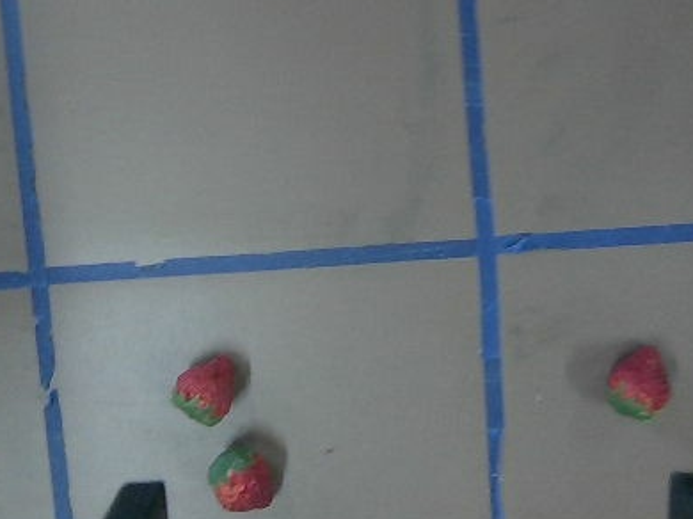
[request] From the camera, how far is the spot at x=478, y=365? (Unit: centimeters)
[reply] 45.4 centimetres.
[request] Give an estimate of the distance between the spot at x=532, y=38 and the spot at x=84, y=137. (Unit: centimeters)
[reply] 24.3 centimetres.
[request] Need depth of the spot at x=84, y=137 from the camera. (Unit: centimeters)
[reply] 43.9 centimetres.
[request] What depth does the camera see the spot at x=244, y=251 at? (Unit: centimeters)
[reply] 44.7 centimetres.
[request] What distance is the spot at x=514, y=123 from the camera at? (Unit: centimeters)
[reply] 43.2 centimetres.
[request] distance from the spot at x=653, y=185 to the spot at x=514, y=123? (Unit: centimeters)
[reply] 8.1 centimetres.
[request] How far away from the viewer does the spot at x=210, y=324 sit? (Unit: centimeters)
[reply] 45.4 centimetres.
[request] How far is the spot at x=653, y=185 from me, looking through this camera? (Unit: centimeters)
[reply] 43.6 centimetres.
